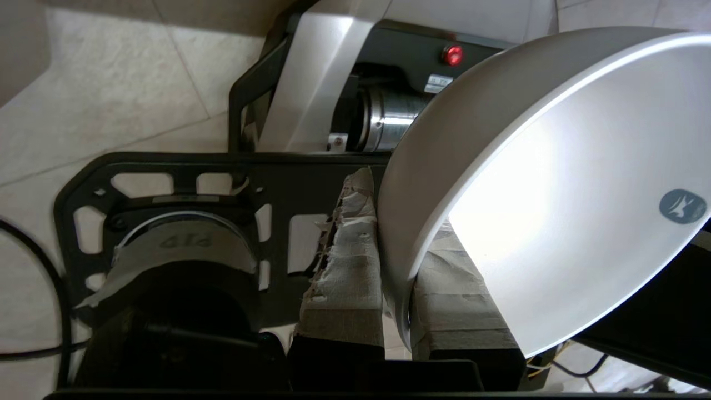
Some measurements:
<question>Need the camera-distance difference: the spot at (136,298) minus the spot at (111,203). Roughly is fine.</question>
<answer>Roughly -6 centimetres.</answer>
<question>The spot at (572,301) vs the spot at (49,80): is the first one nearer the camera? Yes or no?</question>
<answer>Yes.</answer>
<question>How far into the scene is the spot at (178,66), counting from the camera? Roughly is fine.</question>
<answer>Roughly 63 centimetres.</answer>
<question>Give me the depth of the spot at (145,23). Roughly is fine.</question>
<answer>Roughly 58 centimetres.</answer>
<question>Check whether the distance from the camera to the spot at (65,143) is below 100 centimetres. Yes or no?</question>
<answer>Yes.</answer>
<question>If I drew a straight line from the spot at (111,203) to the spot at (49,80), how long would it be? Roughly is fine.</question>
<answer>Roughly 53 centimetres.</answer>
